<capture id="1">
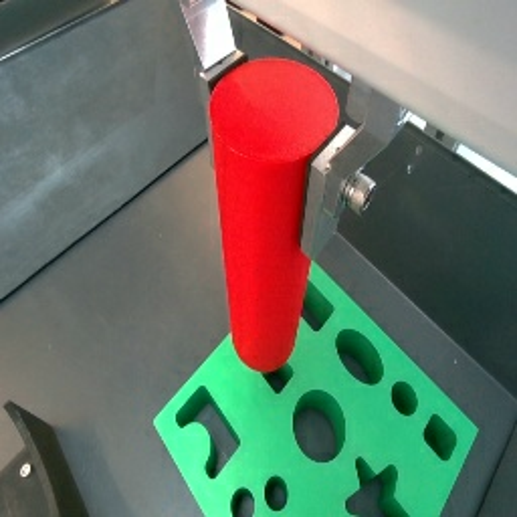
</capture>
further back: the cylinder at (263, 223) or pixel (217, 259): Pixel (217, 259)
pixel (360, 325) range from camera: 36.1 centimeters
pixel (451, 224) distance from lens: 33.1 centimeters
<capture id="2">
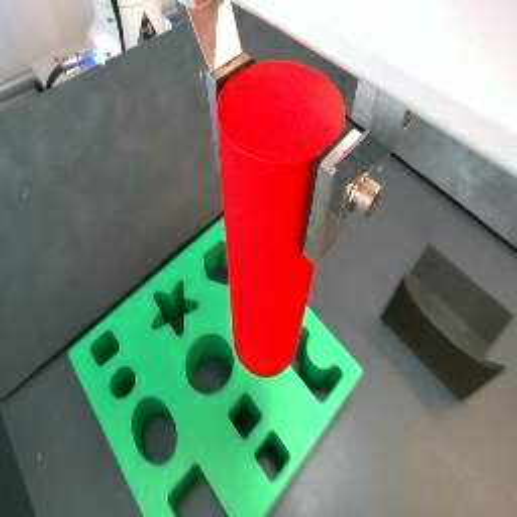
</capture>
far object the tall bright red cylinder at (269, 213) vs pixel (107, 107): Pixel (107, 107)
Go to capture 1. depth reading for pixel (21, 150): 44.5 centimeters
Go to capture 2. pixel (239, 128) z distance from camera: 12.1 centimeters
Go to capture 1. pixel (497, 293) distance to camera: 32.7 centimeters
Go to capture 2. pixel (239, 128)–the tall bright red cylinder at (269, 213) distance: 2.7 centimeters
